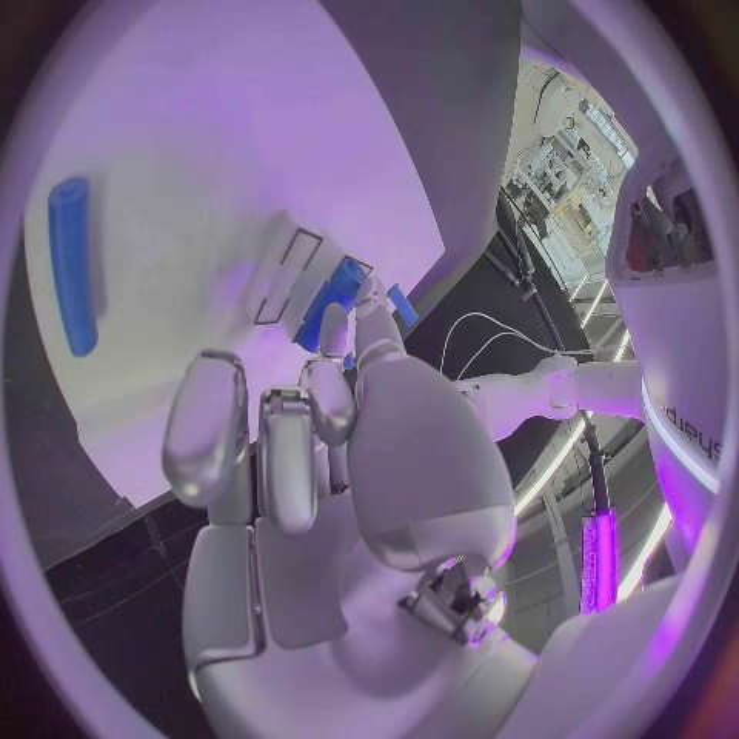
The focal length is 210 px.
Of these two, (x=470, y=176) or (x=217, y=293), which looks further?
(x=470, y=176)

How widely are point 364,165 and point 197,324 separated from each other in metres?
0.117

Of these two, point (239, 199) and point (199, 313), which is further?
point (199, 313)

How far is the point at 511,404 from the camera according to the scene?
13.09 inches

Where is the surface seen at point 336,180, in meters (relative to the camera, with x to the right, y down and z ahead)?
(-0.014, -0.080, 0.093)

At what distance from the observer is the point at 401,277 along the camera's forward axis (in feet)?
0.848

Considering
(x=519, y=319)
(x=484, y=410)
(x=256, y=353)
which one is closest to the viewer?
(x=256, y=353)

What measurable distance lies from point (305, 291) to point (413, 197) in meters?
0.110

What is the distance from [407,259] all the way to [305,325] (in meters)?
0.151

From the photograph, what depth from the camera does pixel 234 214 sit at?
7.0 centimetres

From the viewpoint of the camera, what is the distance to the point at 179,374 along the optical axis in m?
0.103

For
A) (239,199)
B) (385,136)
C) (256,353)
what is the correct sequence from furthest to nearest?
(256,353), (385,136), (239,199)

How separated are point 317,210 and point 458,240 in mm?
309

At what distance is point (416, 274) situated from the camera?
0.296 m

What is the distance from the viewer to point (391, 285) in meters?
0.257

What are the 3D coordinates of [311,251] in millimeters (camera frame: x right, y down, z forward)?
(-28, -51, 105)

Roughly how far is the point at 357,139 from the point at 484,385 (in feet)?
1.185

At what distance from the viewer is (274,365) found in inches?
7.66

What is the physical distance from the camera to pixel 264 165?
6.3 cm

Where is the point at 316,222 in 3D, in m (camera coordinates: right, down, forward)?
(-0.027, -0.068, 0.107)

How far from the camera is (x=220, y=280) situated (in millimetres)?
88

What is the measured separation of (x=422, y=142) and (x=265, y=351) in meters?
0.176

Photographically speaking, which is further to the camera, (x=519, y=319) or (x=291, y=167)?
(x=519, y=319)
